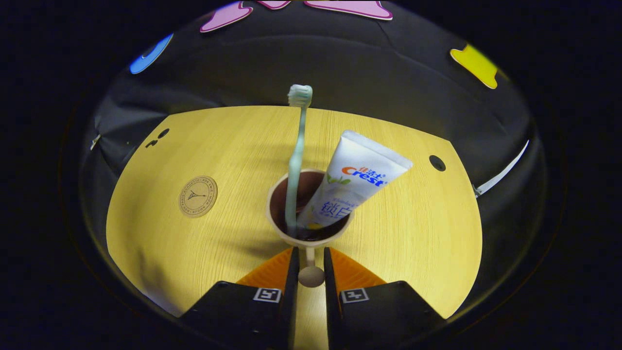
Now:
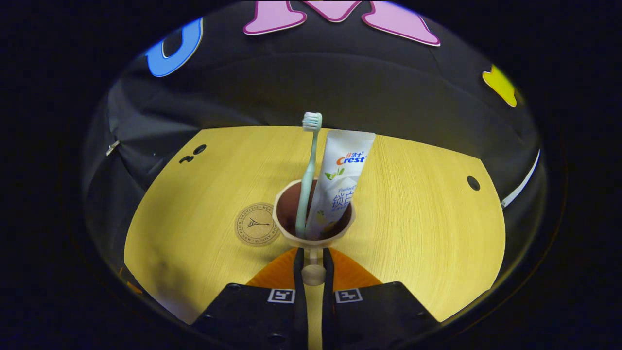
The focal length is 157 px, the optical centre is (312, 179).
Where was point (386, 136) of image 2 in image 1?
[337, 111]
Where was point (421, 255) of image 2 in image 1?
[367, 232]
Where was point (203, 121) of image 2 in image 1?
[170, 108]
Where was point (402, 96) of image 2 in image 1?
[352, 71]
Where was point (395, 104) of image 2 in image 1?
[346, 80]
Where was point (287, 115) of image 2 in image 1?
[242, 96]
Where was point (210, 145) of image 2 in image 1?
[173, 128]
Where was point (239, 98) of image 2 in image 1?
[199, 84]
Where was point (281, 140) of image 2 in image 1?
[233, 120]
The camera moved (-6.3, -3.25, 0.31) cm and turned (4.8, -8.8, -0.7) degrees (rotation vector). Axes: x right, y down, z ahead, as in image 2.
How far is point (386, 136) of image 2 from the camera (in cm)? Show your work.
In image 1: (337, 111)
Lens distortion: too large to triangulate
Depth by eye ~ 34.3 cm
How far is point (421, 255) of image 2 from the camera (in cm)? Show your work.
In image 1: (367, 232)
Lens distortion: too large to triangulate
Depth by eye ~ 16.5 cm
